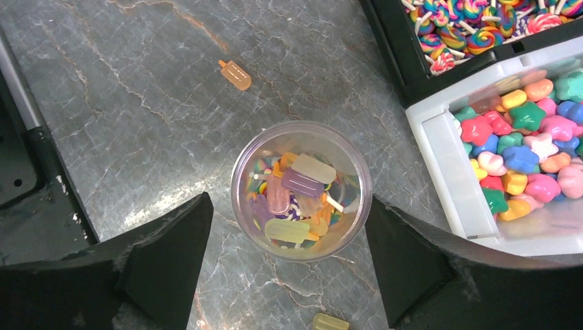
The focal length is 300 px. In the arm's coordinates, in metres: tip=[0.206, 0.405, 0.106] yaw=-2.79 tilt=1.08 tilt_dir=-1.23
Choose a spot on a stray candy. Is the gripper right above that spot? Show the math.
Stray candy: at (236, 75)
Going straight down, the gripper lands at: (284, 208)
Offset right in the picture ≈ -0.043 m
Offset up in the picture ≈ 0.114 m
Picture right, in the arm's axes = (cos(yaw), sin(yaw)) = (cos(-2.79), sin(-2.79)) = (-0.939, -0.344)
Picture up, in the arm's axes = (-sin(yaw), cos(yaw)) = (0.344, -0.939)
Move = offset right × picture right + offset up × picture up = -0.043 × (-0.939, -0.344) + 0.114 × (0.344, -0.939) = (0.080, -0.092) m
Goal = tip + move = (0.206, 0.405) + (0.080, -0.092) = (0.286, 0.313) m
Distance to move = √(0.080² + (-0.092)²) = 0.122 m
Lined up (within 0.02 m)? 0.122 ≥ 0.02, so no
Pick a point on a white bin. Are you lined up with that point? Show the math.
White bin: at (543, 234)
Going straight down, the gripper lands at: (284, 208)
Offset right in the picture ≈ 0.161 m
Offset up in the picture ≈ -0.019 m
Picture right, in the arm's axes = (cos(yaw), sin(yaw)) = (cos(-2.79), sin(-2.79)) = (-0.939, -0.344)
Picture up, in the arm's axes = (-sin(yaw), cos(yaw)) = (0.344, -0.939)
Move = offset right × picture right + offset up × picture up = 0.161 × (-0.939, -0.344) + (-0.019) × (0.344, -0.939) = (-0.158, -0.038) m
Goal = tip + move = (0.206, 0.405) + (-0.158, -0.038) = (0.048, 0.367) m
Distance to move = √((-0.158)² + (-0.038)²) = 0.163 m
Lined up (within 0.02 m)? 0.163 ≥ 0.02, so no
